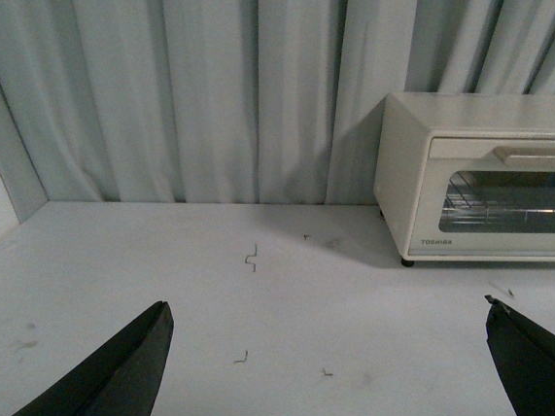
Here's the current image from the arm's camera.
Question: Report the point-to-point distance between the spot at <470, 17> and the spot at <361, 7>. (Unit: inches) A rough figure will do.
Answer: A string stretched from the spot at <470, 17> to the spot at <361, 7> would measure 6 inches.

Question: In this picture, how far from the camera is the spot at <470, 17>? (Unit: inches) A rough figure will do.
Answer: Measured from the camera, the spot at <470, 17> is 21 inches away.

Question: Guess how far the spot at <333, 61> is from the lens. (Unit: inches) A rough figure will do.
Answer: Relative to the camera, the spot at <333, 61> sits at a depth of 22 inches.

